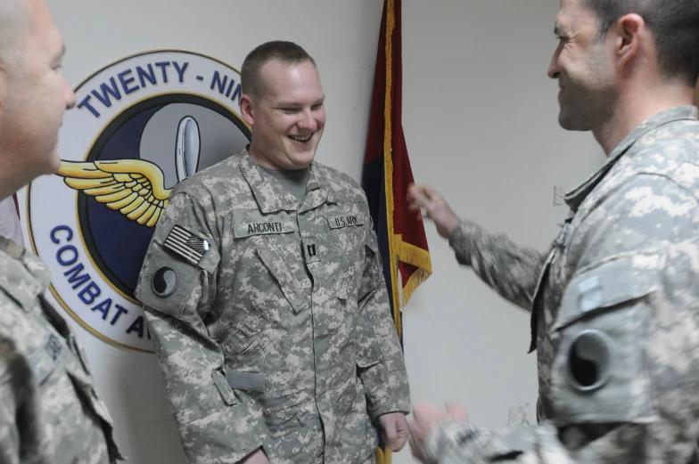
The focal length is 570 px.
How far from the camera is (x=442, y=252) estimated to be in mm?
2340

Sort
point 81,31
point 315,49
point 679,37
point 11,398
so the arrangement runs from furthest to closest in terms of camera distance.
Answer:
1. point 315,49
2. point 81,31
3. point 679,37
4. point 11,398

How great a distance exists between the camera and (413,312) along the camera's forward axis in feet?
7.50

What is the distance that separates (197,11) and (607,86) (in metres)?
1.18

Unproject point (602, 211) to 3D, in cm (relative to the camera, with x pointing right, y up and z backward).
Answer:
(34, 3, -77)

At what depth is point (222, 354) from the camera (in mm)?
1384

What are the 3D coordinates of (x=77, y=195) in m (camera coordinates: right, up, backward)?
(-0.71, 0.09, -1.49)

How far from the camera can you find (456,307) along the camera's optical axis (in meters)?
2.43

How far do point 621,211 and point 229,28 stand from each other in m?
1.33

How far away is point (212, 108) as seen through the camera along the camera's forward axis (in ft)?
5.54

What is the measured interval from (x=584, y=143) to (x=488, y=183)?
675 millimetres

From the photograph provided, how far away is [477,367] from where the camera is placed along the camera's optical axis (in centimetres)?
255

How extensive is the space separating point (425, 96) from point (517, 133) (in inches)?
20.4

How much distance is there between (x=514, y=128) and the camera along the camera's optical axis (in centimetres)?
248

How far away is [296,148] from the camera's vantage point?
1.51 m

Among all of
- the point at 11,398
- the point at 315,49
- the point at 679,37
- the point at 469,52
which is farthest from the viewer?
the point at 469,52

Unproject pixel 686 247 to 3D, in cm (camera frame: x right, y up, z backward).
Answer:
(41, -2, -69)

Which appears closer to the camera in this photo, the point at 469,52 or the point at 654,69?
the point at 654,69

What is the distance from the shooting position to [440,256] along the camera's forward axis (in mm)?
2342

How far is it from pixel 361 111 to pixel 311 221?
0.70 meters

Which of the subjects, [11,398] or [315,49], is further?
[315,49]

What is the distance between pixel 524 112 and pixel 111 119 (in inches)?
67.7
